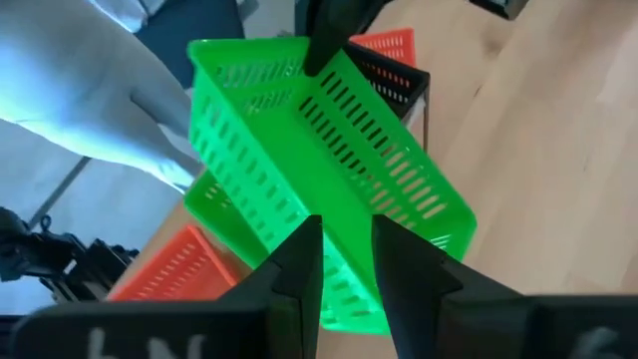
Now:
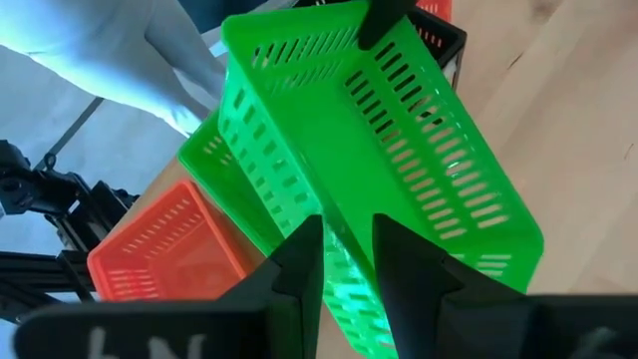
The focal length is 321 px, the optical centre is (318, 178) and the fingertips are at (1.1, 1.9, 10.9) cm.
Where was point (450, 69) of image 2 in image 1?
[419, 104]
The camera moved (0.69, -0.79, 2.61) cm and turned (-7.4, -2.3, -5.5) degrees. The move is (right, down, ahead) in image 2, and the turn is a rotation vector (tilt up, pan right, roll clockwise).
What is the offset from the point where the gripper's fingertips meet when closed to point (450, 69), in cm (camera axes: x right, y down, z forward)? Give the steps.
In image 1: (419, 104)
Lens distortion: small
With the camera's turn undone = (419, 104) rotated by (7.4, 2.3, 5.5) degrees = (447, 69)
Shift in x = 447 - 450 = -3 px, too small to triangulate
Estimated depth: about 29.2 cm
Right of the camera = (x - centre x) * depth / focal length = (450 - 318) * 29.2 / 321 = 12.0 cm
Down from the camera = (y - centre y) * depth / focal length = (69 - 178) * 29.2 / 321 = -9.9 cm
From the fingertips = (right, down, depth) - fingertips = (12.0, -9.9, 29.2) - (1.1, 1.9, 10.9) = (10.9, -11.8, 18.3) cm
Between the fingers? no
